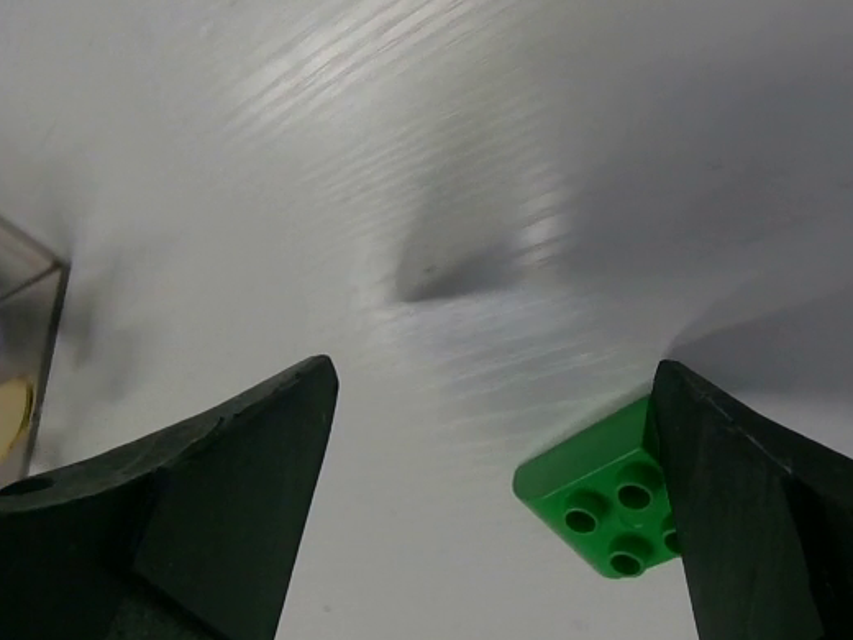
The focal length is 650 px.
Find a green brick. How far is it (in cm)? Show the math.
Pixel: (609, 501)
Edges: (574, 433), (649, 566)
Apparent span = √((649 − 574)² + (566 − 433)²) = 153 px
True span ≈ 3.6 cm
Distance = focal length × true span ÷ apparent span = 650 × 3.6 ÷ 153 = 15.3 cm
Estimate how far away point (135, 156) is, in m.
0.162
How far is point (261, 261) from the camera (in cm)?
16.8
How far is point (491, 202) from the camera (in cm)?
14.1
